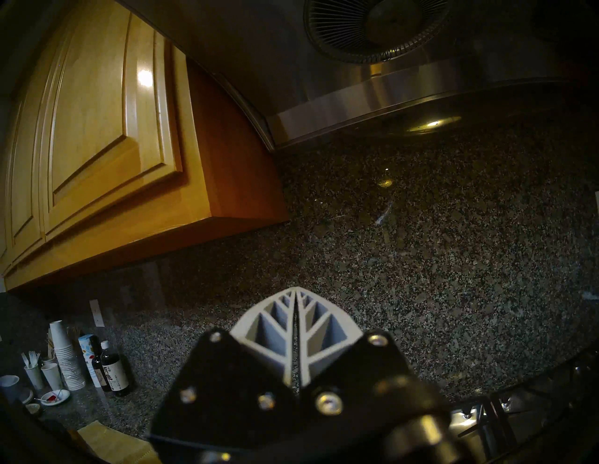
Roughly how far is the spot at <406, 100> from the spot at <179, 48> in the actual scene?
(A) 0.764 m
(B) 0.380 m
Answer: B
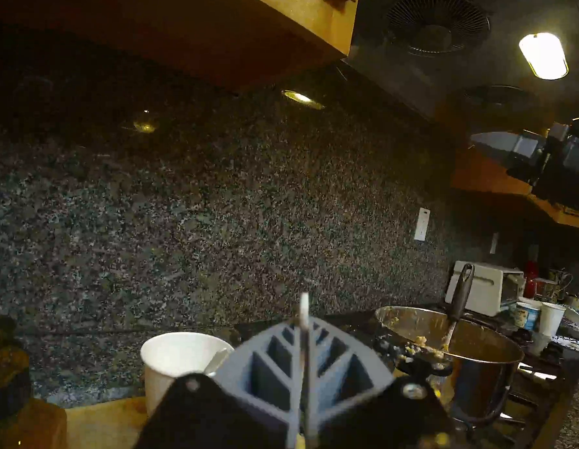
Roughly how far is the spot at <480, 75> from the spot at <533, 438> in the actual scene?
(A) 1.298 m
(B) 0.759 m
Answer: B
